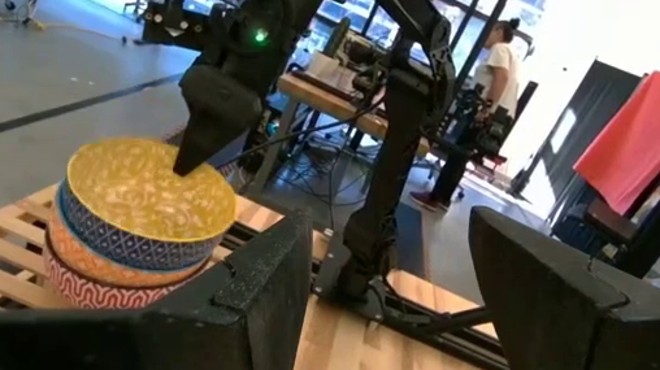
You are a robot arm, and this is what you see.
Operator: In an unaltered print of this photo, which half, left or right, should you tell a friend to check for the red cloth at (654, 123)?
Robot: right
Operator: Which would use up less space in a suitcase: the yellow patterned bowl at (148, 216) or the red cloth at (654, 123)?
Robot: the yellow patterned bowl
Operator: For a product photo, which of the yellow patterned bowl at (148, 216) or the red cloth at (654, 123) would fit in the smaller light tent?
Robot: the yellow patterned bowl
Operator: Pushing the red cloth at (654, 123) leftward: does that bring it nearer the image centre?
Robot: yes
